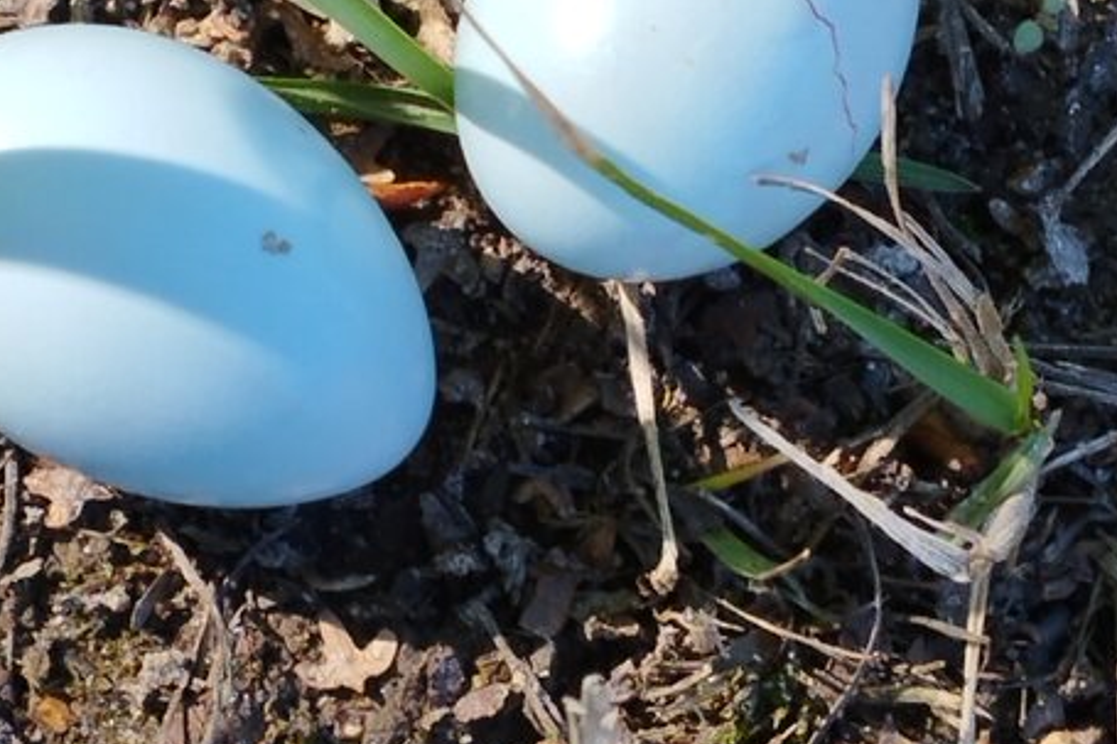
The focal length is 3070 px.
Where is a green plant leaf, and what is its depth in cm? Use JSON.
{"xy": [828, 303], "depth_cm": 13.5}
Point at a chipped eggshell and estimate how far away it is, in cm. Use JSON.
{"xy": [148, 268], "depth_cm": 13.7}
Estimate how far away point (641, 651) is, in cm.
15.6
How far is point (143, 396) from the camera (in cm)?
13.9
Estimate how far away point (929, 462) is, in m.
0.157
